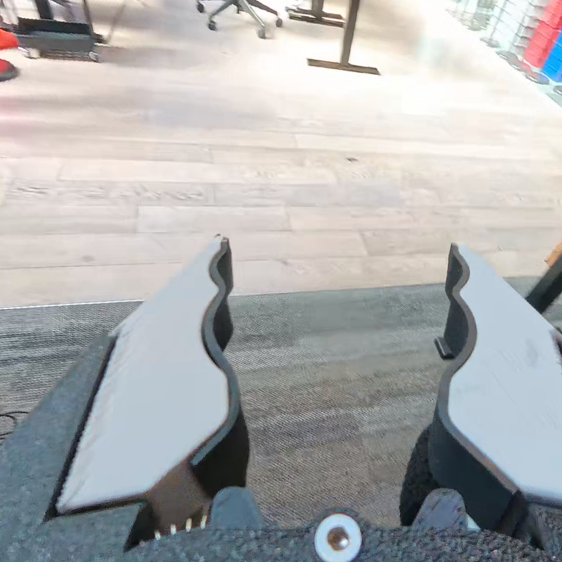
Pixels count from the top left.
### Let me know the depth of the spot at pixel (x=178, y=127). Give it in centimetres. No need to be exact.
About 221 centimetres.

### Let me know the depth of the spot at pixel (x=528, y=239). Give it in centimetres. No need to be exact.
About 185 centimetres.

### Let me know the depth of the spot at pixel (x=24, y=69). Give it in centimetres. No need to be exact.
About 244 centimetres.

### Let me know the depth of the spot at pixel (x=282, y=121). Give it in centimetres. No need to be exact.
About 237 centimetres.

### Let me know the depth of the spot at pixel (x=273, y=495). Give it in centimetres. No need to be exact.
About 105 centimetres.

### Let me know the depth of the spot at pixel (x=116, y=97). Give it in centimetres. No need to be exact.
About 234 centimetres.

